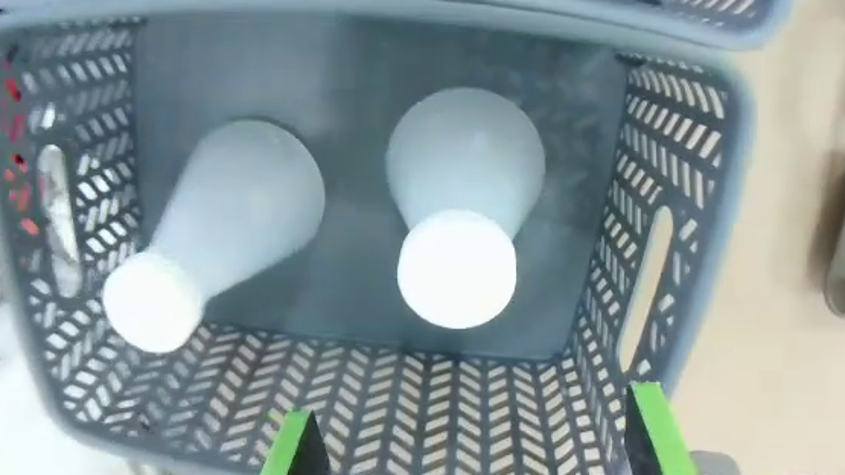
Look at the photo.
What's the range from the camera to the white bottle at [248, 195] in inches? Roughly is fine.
10 in
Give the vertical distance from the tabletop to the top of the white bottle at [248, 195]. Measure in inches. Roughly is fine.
6 in
